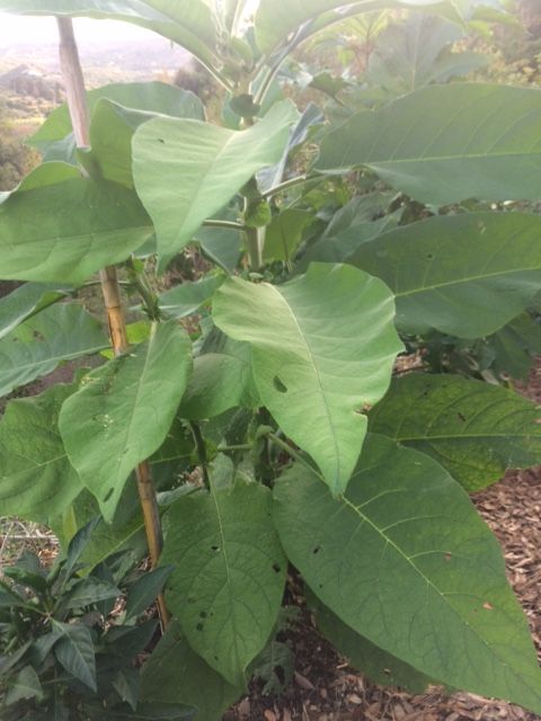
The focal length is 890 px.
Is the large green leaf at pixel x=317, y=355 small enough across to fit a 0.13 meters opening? No.
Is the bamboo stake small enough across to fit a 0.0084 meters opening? No.
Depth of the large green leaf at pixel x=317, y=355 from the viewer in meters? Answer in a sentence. It's roughly 1.06 meters from the lens.
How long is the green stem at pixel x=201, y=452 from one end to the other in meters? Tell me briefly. around 0.10 meters
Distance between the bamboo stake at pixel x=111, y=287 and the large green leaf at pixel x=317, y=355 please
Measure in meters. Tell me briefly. About 0.36 meters.
